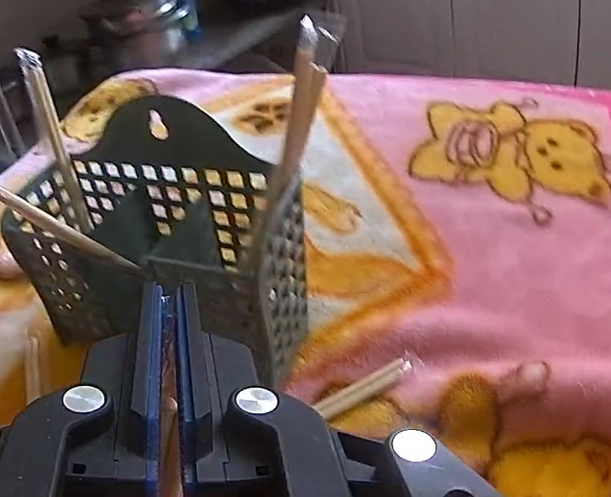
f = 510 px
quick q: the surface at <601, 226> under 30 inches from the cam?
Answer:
yes
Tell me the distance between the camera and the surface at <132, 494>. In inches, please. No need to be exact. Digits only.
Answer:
3
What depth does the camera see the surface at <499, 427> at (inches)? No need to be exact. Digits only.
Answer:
10
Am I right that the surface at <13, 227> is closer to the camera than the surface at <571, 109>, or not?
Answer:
yes
